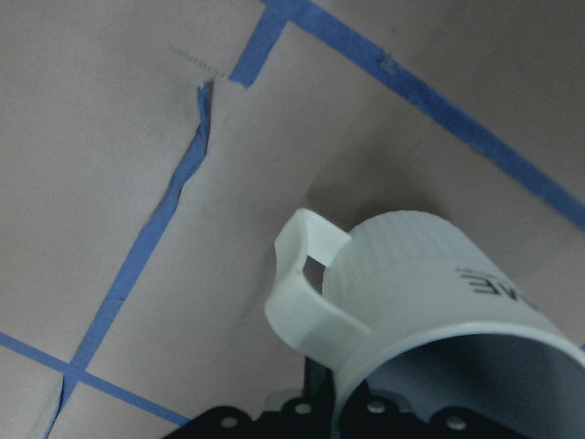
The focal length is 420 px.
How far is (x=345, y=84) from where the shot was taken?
0.204 metres

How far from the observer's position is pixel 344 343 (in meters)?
0.122

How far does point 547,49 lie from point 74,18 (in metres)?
0.219

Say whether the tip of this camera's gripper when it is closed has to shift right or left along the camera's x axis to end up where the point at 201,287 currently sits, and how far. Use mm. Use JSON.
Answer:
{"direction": "left", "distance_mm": 68}

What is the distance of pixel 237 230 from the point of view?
237 mm

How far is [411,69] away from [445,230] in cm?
7.9

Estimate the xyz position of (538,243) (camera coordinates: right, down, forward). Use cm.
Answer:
(13.5, 1.2, 23.5)

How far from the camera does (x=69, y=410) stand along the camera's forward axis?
0.295 meters

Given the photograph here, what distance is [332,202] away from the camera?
22.8cm

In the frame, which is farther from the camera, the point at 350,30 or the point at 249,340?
the point at 249,340

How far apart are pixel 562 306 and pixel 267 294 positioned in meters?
0.177

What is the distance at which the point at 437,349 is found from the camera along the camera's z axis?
0.199 m

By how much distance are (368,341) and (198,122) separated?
145 mm

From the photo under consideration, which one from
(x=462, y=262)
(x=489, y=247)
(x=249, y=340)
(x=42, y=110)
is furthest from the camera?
(x=249, y=340)

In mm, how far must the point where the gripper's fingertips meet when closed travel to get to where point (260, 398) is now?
145

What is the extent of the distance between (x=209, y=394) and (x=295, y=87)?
20.7 cm

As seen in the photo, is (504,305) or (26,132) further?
(26,132)

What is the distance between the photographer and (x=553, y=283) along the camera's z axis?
0.246 metres

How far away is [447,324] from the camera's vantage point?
110 millimetres

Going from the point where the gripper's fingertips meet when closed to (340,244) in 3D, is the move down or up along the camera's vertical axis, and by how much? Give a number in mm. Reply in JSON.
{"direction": "up", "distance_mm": 47}

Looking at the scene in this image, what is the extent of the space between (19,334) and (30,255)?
2.40 inches

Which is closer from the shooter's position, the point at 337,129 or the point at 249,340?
the point at 337,129

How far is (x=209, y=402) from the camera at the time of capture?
0.289 meters

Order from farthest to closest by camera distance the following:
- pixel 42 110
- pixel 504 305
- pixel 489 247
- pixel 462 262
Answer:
pixel 489 247
pixel 42 110
pixel 462 262
pixel 504 305

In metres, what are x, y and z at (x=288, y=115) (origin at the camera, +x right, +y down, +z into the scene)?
(-0.003, -0.052, 0.211)

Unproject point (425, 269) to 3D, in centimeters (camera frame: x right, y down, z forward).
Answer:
(4.2, 1.6, 13.7)

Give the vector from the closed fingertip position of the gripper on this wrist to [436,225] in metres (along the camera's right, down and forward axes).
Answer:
(0.048, -0.056, 0.020)
